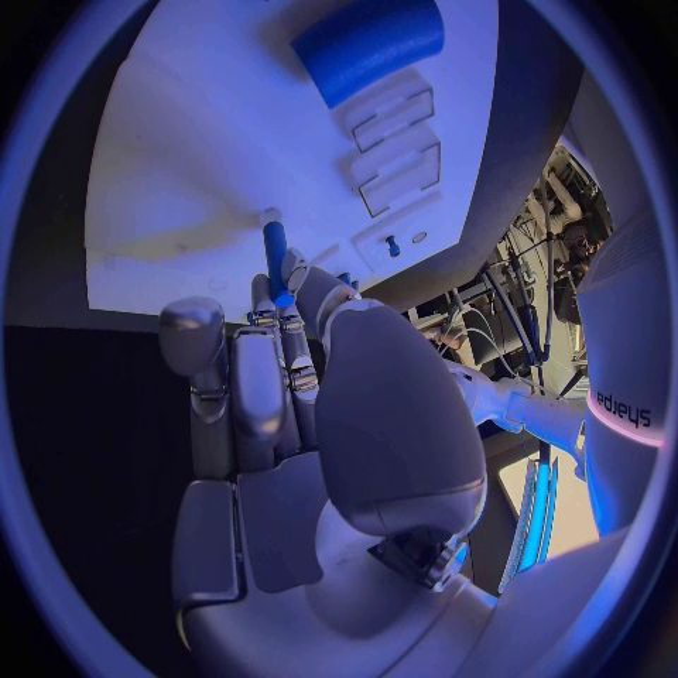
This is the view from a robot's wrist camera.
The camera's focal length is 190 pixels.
Where in the image can you see a blue pin?
=> [274, 254]
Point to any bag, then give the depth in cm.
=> No bag in view, so I can't say.
